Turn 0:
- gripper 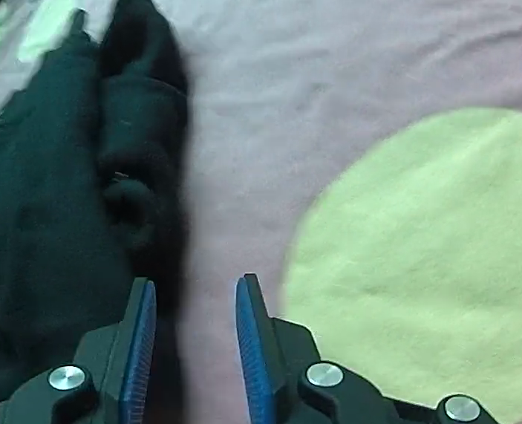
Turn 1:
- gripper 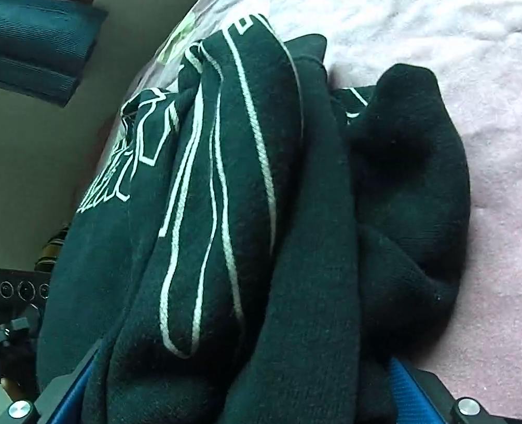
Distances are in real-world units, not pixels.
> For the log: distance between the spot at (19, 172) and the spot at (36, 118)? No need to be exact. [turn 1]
34 cm
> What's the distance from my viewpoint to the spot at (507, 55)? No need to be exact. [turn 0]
It's 13 cm away.
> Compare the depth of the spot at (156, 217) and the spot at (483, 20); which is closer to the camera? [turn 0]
The spot at (483, 20), by the look of it.
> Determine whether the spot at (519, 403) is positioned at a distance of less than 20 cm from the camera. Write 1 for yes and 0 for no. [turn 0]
1
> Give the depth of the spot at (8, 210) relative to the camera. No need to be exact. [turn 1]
That's 98 cm.
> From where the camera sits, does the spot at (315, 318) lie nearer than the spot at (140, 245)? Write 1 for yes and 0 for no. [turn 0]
1
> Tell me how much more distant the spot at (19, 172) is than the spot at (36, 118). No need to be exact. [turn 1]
The spot at (19, 172) sits 19 cm further back.
